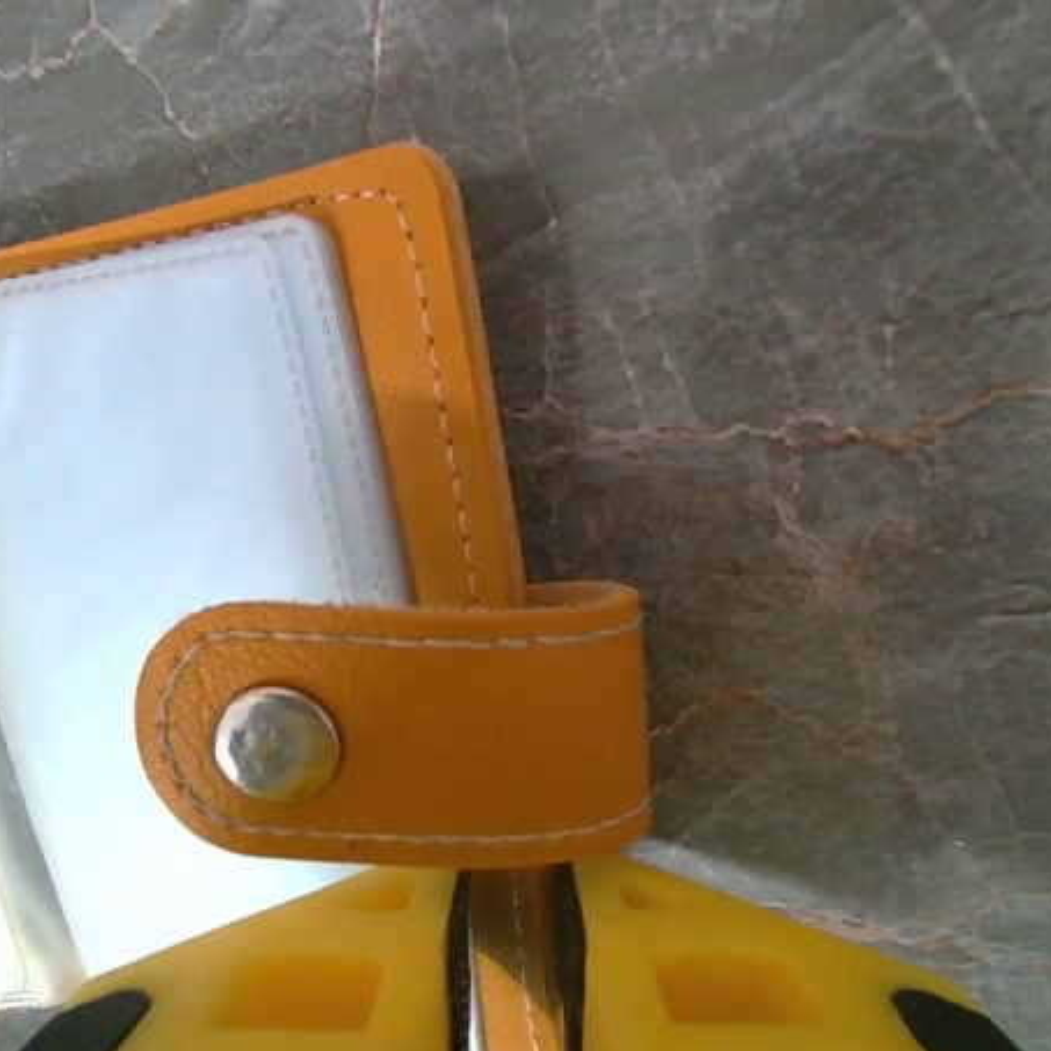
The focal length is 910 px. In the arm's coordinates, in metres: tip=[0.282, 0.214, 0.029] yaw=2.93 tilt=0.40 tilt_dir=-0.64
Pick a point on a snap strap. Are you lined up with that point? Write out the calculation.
Snap strap: at (441, 722)
Spot straight below the gripper: (521, 890)
Offset right in the picture ≈ 0.002 m
Offset up in the picture ≈ 0.028 m
Picture right, in the arm's axes = (cos(yaw), sin(yaw)) = (cos(2.93), sin(2.93)) = (-0.978, 0.210)
Picture up, in the arm's axes = (-sin(yaw), cos(yaw)) = (-0.210, -0.978)
Move = offset right × picture right + offset up × picture up = 0.002 × (-0.978, 0.210) + 0.028 × (-0.210, -0.978) = (-0.008, -0.027) m
Goal = tip + move = (0.282, 0.214) + (-0.008, -0.027) = (0.274, 0.187) m
Length of the move = √((-0.008)² + (-0.027)²) = 0.028 m
Lined up (within 0.02 m)? 0.028 ≥ 0.02, so no
